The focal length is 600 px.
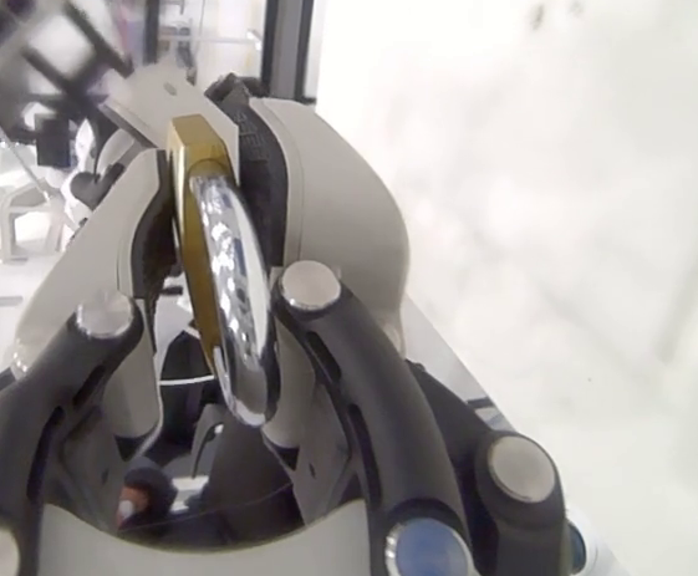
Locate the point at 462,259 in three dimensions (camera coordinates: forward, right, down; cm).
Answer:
(37.1, 6.5, -1.7)

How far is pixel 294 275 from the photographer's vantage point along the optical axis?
0.10 m

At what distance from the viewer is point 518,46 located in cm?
29.5

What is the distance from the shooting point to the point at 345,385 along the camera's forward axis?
0.09 m

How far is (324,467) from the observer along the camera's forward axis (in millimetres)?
92

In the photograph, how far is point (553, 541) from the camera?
7.9 centimetres

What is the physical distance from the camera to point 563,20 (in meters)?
0.26

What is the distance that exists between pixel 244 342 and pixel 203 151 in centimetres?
4.1

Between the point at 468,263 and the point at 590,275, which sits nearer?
the point at 590,275

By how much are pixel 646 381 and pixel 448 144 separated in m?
0.17

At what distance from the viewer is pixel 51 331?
86 mm

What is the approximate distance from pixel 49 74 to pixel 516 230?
235mm

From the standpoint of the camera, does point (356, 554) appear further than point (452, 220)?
No

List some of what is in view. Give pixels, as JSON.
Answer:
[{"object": "brass padlock", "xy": [217, 259]}]

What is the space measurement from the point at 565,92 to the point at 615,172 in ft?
0.14

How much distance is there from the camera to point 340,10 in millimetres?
523

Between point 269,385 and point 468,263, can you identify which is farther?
point 468,263

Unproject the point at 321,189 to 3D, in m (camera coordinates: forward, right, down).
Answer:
(0.131, -0.006, -0.021)
